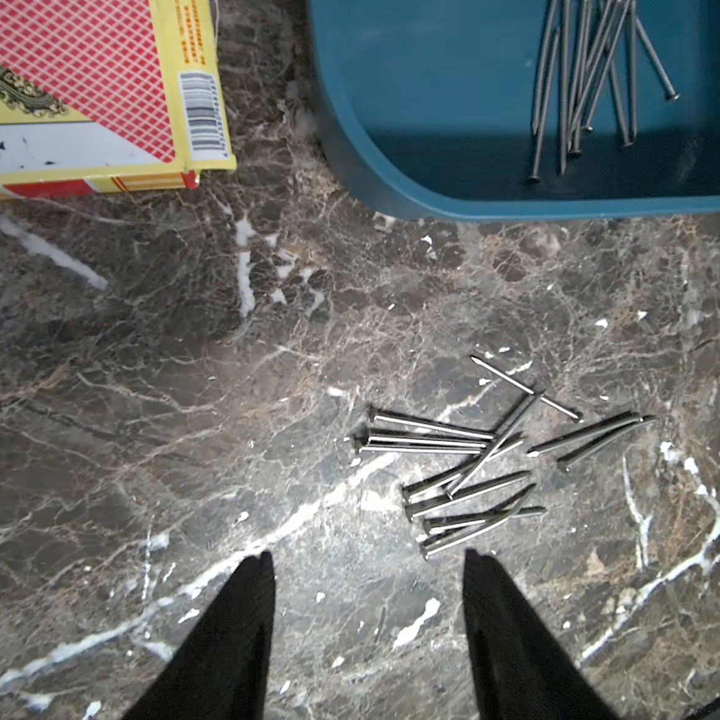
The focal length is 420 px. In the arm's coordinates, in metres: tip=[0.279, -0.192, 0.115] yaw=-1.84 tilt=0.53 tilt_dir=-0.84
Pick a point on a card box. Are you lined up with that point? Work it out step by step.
Card box: at (33, 81)
Where the gripper would land: (305, 450)
Gap right in the picture ≈ -0.093 m
Gap up in the picture ≈ 0.130 m
Picture right, in the arm's axes = (cos(yaw), sin(yaw)) = (cos(-1.84), sin(-1.84)) = (-0.266, -0.964)
Picture up, in the arm's axes = (-sin(yaw), cos(yaw)) = (0.964, -0.266)
Move = gap right × picture right + gap up × picture up = -0.093 × (-0.266, -0.964) + 0.130 × (0.964, -0.266) = (0.150, 0.055) m
Goal = tip + move = (0.279, -0.192) + (0.150, 0.055) = (0.429, -0.137) m
Length of the move = √(0.150² + 0.055²) = 0.160 m
Lined up (within 0.02 m)? 0.160 ≥ 0.02, so no
